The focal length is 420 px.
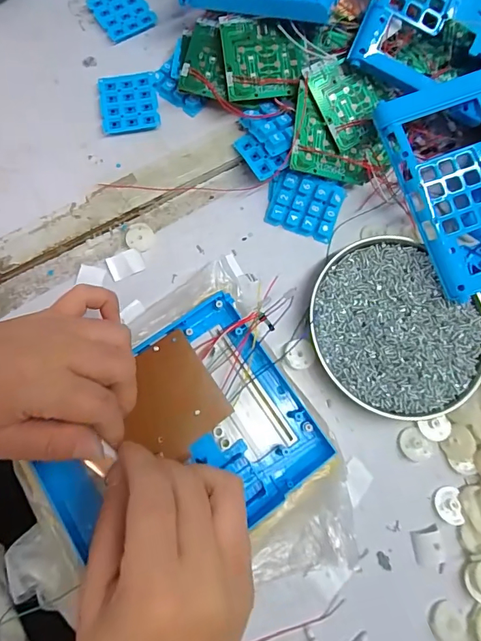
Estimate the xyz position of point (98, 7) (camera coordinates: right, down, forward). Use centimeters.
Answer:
(-14.0, -30.9, 36.5)

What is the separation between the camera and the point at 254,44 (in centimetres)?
32.7

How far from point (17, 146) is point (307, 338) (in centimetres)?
30.1

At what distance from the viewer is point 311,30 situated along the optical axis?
12.90 inches

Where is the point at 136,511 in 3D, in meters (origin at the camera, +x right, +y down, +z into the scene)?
(-0.048, 0.085, 0.207)

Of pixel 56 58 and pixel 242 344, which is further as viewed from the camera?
pixel 56 58

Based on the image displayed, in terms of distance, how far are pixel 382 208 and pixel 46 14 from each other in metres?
0.38

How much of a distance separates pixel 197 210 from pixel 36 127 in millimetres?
165

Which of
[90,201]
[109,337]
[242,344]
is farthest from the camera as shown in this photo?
[90,201]

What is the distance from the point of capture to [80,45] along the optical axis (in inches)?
14.33

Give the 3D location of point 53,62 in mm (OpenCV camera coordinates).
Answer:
(-179, -246, 359)

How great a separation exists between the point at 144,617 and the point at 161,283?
21.3 cm

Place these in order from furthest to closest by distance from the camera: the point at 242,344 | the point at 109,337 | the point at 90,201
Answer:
the point at 90,201, the point at 242,344, the point at 109,337

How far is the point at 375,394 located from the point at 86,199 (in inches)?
10.84

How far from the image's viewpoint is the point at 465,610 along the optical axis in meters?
0.33

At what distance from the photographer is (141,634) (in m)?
0.19

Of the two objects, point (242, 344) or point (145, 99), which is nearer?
point (242, 344)

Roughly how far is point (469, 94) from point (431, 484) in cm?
29.9

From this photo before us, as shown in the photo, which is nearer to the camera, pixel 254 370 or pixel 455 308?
pixel 254 370

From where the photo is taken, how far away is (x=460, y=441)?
33.7 centimetres

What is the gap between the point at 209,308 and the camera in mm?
304

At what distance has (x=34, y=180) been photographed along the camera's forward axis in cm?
33.8

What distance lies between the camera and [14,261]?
32.1cm
